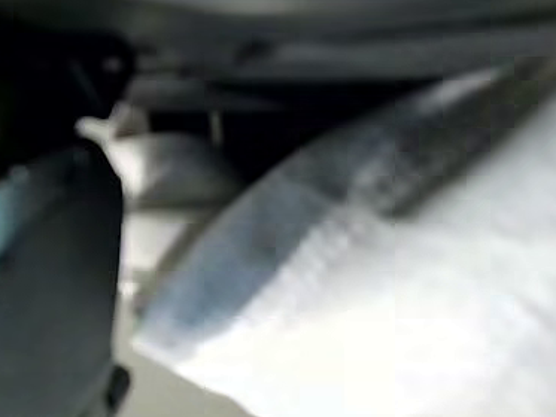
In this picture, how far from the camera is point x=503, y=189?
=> 7.0 centimeters
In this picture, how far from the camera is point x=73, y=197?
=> 6.0 centimeters
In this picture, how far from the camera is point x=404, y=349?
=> 7.6 centimeters
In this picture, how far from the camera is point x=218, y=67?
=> 6.8 centimeters
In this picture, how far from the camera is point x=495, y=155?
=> 7.0 centimeters
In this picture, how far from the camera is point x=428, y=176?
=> 7.5 centimeters
